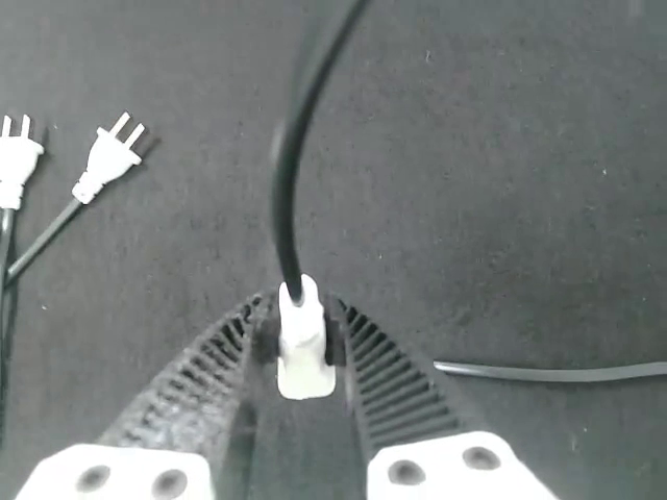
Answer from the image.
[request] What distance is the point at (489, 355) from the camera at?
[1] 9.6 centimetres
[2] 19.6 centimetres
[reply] [2] 19.6 centimetres
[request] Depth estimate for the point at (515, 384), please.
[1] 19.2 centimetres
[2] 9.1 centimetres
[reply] [1] 19.2 centimetres
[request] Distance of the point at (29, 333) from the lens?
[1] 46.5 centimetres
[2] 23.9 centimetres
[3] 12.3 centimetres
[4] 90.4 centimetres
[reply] [2] 23.9 centimetres
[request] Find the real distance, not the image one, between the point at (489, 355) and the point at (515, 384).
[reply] 1.5 centimetres
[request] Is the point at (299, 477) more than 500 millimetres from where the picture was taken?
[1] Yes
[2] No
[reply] [2] No
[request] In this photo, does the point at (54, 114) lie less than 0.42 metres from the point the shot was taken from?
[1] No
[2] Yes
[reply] [2] Yes
